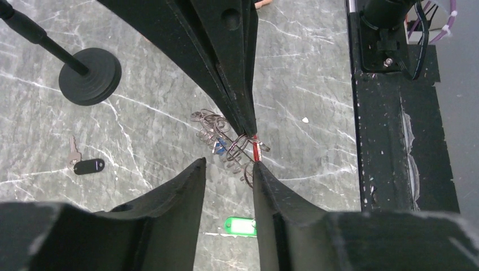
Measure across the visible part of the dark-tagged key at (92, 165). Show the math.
Physical size ≈ 5.0 cm
Endpoints: (73, 168), (104, 164)
Apparent size = √((104 − 73)² + (168 − 164)²) = 31 px
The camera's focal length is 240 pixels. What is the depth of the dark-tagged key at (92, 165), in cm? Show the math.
Distance = focal length × physical size / apparent size = 240 × 5.0 / 31 = 38.7 cm
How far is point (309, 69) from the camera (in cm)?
39.7
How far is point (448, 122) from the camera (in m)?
0.346
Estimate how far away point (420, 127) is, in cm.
34.7
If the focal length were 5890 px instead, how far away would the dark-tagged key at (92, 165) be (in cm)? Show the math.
Distance = focal length × physical size / apparent size = 5890 × 5.0 / 31 = 950.0 cm
